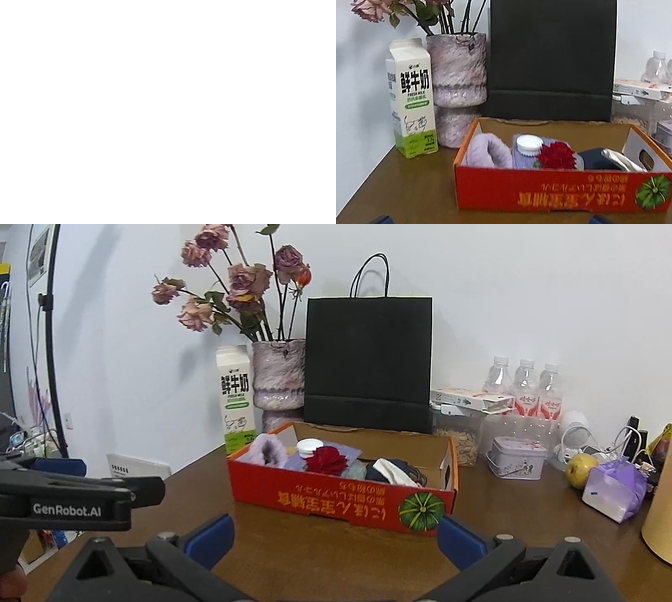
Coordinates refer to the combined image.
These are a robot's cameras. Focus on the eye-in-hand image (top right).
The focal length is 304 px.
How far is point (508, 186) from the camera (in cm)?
40.4
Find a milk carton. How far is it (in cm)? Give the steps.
Pixel: (411, 100)
Opposite edges: (406, 40), (417, 156)
Size in pixels = √((417 - 406)² + (156 - 40)²) = 117 px
True size ≈ 23.3 cm
Depth = focal length × true size / size in pixels = 304 × 23.3 / 117 = 60.5 cm
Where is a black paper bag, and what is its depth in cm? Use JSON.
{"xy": [552, 59], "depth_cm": 57.3}
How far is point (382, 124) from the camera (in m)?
0.76
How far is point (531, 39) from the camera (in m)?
0.56
